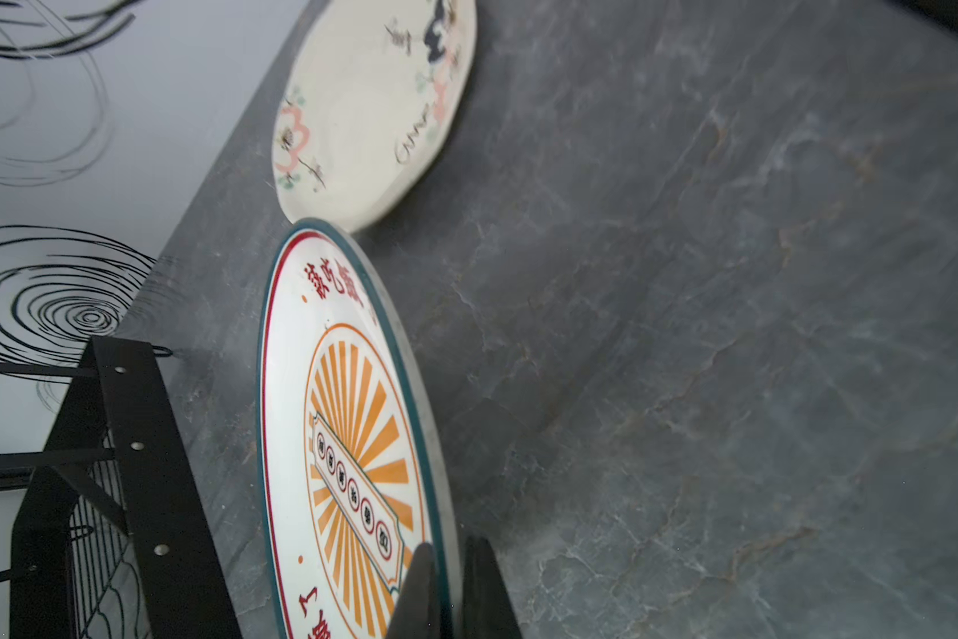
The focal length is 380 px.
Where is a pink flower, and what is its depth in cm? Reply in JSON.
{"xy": [293, 134], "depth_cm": 32.5}
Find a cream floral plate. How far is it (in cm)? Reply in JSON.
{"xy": [377, 79], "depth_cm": 28.5}
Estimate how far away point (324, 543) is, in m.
0.185
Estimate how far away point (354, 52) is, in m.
0.302
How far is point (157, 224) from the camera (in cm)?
51.8
